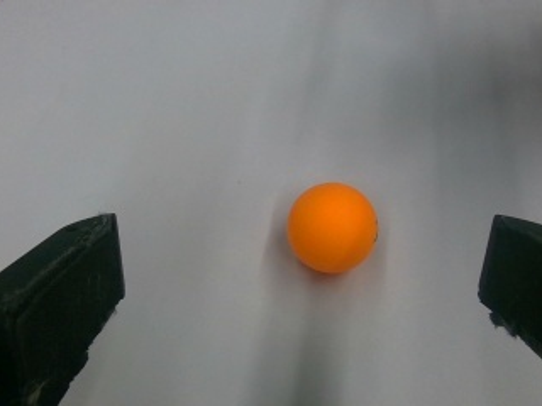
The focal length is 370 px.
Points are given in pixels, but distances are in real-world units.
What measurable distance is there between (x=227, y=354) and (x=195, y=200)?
0.08 m

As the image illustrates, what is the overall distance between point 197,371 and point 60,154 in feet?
0.51

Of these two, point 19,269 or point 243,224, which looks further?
point 243,224

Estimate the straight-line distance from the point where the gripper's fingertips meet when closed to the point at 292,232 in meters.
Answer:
0.04

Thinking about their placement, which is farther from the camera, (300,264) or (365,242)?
(300,264)

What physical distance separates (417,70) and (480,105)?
0.148 feet

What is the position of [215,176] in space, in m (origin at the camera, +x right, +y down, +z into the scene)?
(-0.031, -0.015, 0.208)

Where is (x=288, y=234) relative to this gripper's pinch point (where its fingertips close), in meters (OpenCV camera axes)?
(-0.001, 0.006, 0.047)

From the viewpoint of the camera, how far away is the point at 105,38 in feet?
0.90

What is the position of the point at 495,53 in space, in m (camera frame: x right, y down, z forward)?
(0.149, -0.099, 0.243)

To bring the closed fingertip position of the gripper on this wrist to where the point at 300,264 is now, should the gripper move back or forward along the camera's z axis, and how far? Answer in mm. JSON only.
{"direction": "forward", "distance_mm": 67}

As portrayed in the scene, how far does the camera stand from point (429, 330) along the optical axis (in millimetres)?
162

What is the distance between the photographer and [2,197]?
0.21 m

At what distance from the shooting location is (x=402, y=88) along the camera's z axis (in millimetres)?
233

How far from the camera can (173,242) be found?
0.622 feet

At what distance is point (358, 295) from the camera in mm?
172

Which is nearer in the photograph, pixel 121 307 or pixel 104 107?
pixel 121 307

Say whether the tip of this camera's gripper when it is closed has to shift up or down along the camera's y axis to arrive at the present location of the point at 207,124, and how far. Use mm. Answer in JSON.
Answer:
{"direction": "up", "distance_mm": 56}

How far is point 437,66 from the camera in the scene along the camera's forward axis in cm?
24.0

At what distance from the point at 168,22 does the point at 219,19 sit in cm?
3.9

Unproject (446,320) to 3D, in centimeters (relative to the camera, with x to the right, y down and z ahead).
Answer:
(7.8, 5.3, 16.4)

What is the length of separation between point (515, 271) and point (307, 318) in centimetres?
10.9

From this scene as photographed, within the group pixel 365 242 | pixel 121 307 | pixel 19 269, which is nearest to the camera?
pixel 19 269

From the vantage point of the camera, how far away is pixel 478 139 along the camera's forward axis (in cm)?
21.0

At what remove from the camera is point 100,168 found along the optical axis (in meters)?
0.21

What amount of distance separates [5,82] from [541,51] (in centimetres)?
36.6

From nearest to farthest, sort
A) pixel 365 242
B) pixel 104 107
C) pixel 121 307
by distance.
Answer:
pixel 365 242 → pixel 121 307 → pixel 104 107
